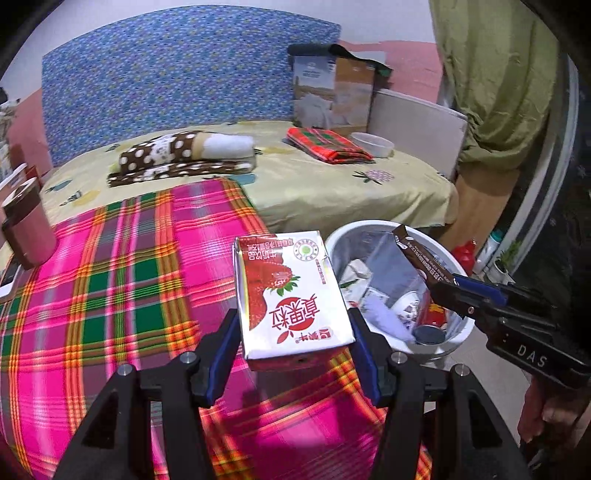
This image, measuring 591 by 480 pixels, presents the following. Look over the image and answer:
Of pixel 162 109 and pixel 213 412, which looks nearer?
pixel 213 412

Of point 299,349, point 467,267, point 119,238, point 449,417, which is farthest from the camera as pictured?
point 467,267

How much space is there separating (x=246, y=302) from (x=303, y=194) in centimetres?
51.3

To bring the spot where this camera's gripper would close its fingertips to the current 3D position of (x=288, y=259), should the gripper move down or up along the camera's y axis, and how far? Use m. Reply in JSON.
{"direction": "up", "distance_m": 0.033}

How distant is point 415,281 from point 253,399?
0.337 m

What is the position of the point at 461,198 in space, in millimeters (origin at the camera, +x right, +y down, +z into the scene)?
(825, -275, 862)

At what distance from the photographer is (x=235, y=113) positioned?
1.156 metres

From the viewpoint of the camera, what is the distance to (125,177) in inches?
21.55

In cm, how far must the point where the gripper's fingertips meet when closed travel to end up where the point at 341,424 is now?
10.9

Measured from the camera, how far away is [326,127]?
1.071 meters

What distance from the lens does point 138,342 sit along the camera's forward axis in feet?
0.569

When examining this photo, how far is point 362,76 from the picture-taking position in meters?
0.891

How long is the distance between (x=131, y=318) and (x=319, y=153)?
2.593 feet

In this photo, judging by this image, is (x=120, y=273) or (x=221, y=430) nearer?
(x=221, y=430)

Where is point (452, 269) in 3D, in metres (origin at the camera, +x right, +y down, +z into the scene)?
(0.263, 0.024, 0.307)

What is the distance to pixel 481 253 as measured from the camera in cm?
81.7

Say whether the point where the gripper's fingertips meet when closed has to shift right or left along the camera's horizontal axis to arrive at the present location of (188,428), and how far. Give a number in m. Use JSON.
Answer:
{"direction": "left", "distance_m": 0.027}

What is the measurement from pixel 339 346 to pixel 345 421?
0.367 feet

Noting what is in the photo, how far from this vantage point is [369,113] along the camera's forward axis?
1159 mm

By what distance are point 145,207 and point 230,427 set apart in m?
0.364

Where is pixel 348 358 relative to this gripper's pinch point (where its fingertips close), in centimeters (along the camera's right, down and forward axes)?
(5.2, 6.1, 6.0)

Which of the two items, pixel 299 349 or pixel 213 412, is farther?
pixel 213 412

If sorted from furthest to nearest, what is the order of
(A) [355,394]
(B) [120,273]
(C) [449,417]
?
(B) [120,273]
(A) [355,394]
(C) [449,417]

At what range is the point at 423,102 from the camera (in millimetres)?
811

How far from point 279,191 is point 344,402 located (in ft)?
1.690

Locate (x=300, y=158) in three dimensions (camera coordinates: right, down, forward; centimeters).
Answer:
(3.1, -35.4, 79.0)

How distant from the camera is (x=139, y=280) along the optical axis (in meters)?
0.228
